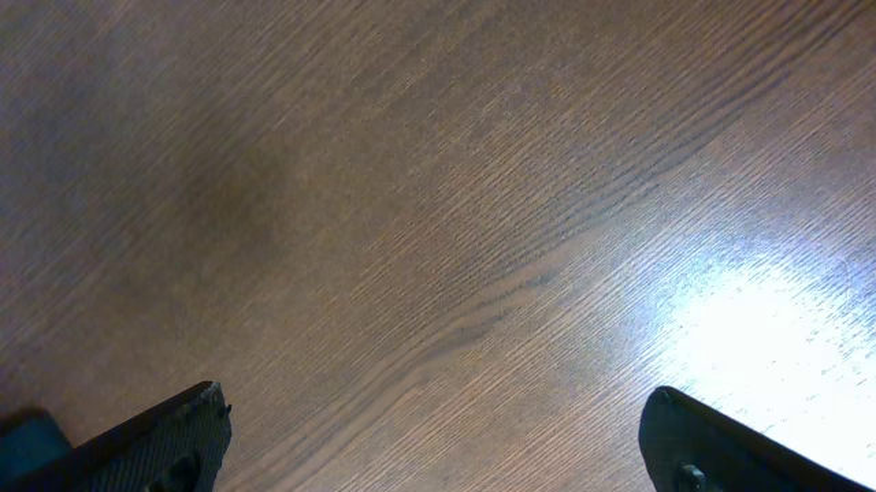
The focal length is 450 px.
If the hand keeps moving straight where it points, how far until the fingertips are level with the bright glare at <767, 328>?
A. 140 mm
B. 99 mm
A
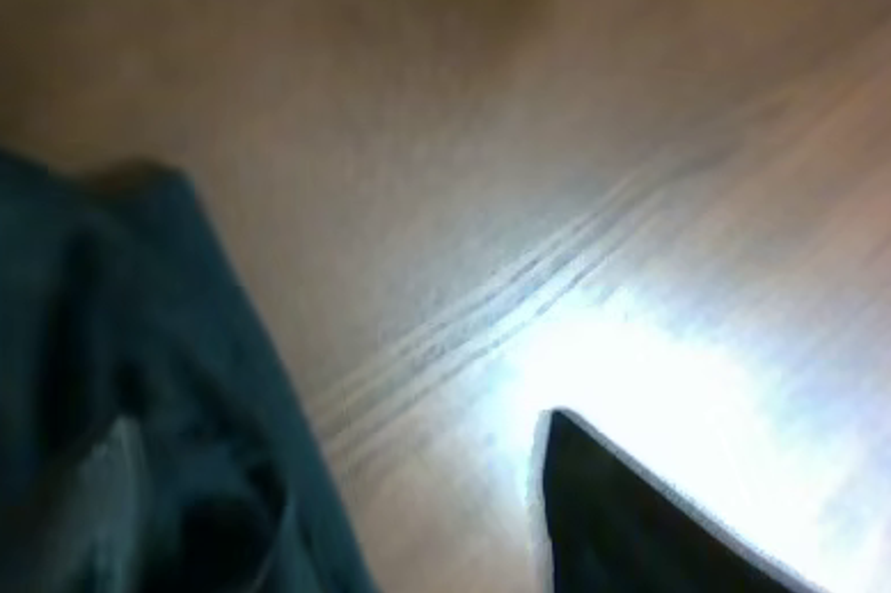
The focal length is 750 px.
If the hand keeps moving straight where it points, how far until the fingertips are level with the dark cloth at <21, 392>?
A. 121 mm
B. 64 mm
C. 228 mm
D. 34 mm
A
